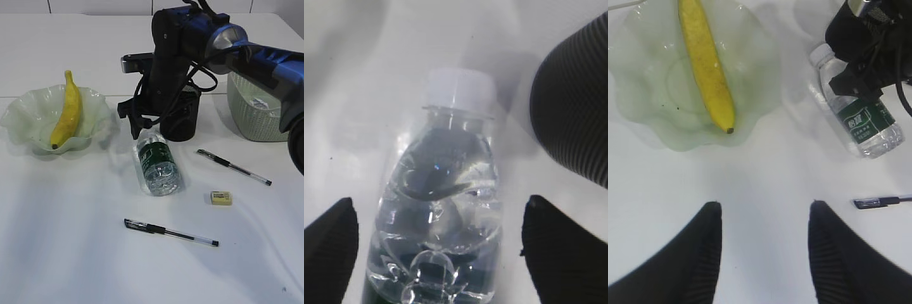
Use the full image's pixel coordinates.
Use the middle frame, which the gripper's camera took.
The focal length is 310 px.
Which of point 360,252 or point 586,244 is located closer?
point 586,244

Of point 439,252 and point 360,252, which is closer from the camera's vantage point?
point 439,252

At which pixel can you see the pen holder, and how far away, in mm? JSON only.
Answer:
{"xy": [592, 95], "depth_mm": 93}

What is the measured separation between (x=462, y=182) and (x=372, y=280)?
5.7 cm

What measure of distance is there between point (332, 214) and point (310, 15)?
0.126 meters

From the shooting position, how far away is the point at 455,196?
12.6 centimetres

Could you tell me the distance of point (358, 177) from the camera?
0.587 ft

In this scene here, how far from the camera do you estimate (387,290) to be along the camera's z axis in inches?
5.00

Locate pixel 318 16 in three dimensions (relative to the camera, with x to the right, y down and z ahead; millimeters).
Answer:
(-77, -76, 169)

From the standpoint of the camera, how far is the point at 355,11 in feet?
0.552

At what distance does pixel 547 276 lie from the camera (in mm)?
100

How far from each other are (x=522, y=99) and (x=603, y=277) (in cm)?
11.4

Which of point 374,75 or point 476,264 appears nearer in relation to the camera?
point 476,264

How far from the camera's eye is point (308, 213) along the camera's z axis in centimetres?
18.2

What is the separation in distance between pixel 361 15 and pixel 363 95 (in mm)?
44

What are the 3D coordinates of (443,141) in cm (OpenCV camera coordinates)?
(-0.5, -0.4, 13.0)

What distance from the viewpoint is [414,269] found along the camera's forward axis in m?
0.124

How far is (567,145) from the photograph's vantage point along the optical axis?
0.413ft

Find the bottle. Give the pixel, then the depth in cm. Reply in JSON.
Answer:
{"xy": [442, 221], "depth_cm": 12.3}
